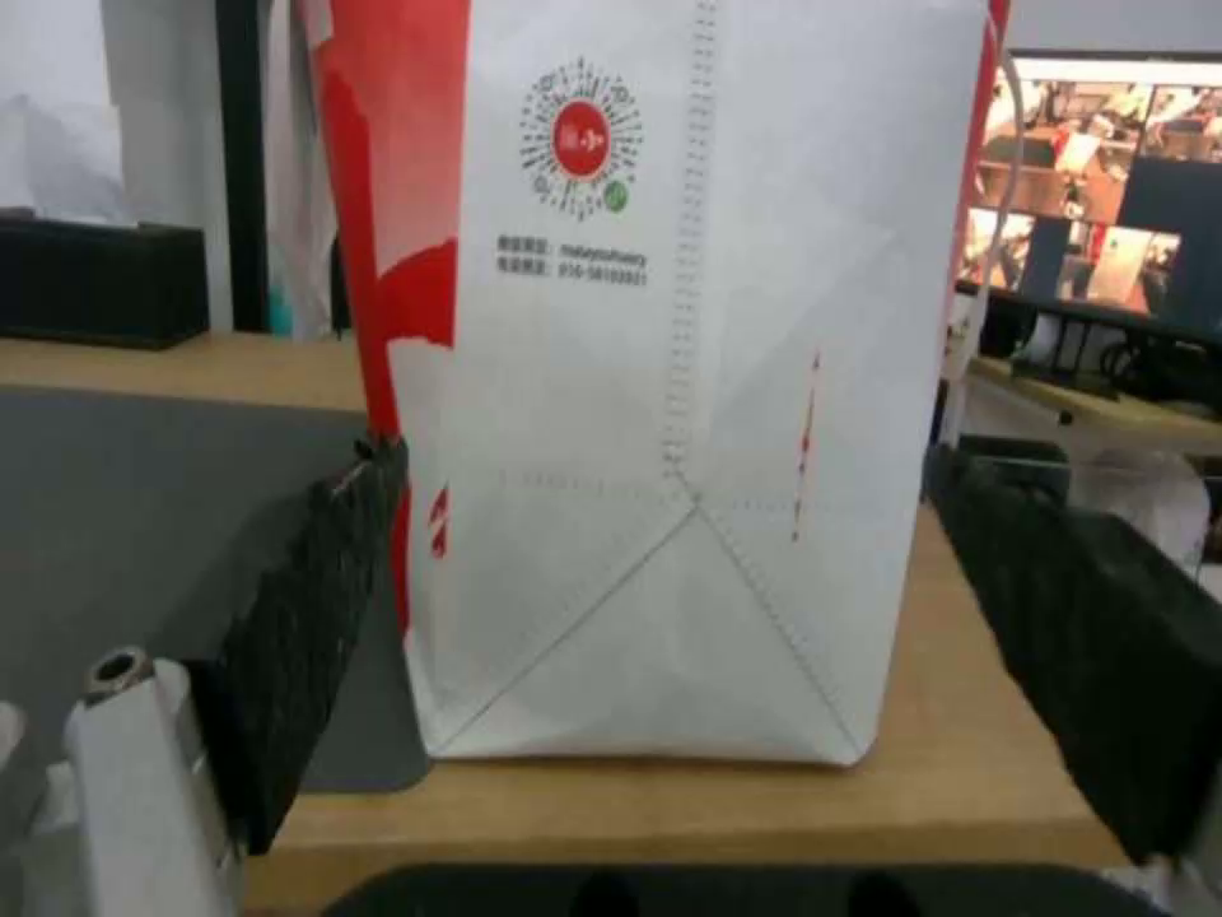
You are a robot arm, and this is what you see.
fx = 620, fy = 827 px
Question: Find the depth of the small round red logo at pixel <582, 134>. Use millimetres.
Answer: 226 millimetres.

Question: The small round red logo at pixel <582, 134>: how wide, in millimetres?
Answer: 21 millimetres.

